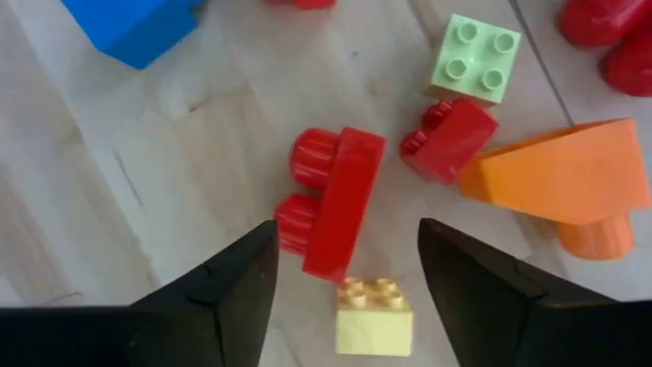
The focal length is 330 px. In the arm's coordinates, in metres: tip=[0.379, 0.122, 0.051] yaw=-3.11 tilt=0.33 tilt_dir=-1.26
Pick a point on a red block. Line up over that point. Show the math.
Red block: pixel (331, 205)
Where the gripper would land: (357, 223)
Offset right in the image ≈ -0.011 m
Offset up in the image ≈ 0.007 m
Image right, in the arm's axes = (cos(yaw), sin(yaw)) = (cos(-3.11), sin(-3.11)) = (-1.000, -0.032)
Image up, in the arm's axes = (-sin(yaw), cos(yaw)) = (0.032, -1.000)
Move = offset right × image right + offset up × image up = -0.011 × (-1.000, -0.032) + 0.007 × (0.032, -1.000) = (0.011, -0.007) m
New position = tip + move = (0.379, 0.122) + (0.011, -0.007) = (0.390, 0.115) m
Length of the move = √(0.011² + (-0.007)²) = 0.013 m
Lined up to begin with (within 0.02 m)? 0.013 < 0.02, so yes
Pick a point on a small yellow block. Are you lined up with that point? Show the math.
Small yellow block: pixel (375, 316)
Where the gripper would land: (357, 223)
Offset right in the image ≈ 0.008 m
Offset up in the image ≈ -0.039 m
Image right, in the arm's axes = (cos(yaw), sin(yaw)) = (cos(-3.11), sin(-3.11)) = (-1.000, -0.032)
Image up, in the arm's axes = (-sin(yaw), cos(yaw)) = (0.032, -1.000)
Move = offset right × image right + offset up × image up = 0.008 × (-1.000, -0.032) + (-0.039) × (0.032, -1.000) = (-0.009, 0.039) m
New position = tip + move = (0.379, 0.122) + (-0.009, 0.039) = (0.370, 0.161) m
Length of the move = √((-0.009)² + 0.039²) = 0.040 m
Lined up (within 0.02 m)? 0.040 ≥ 0.02, so no
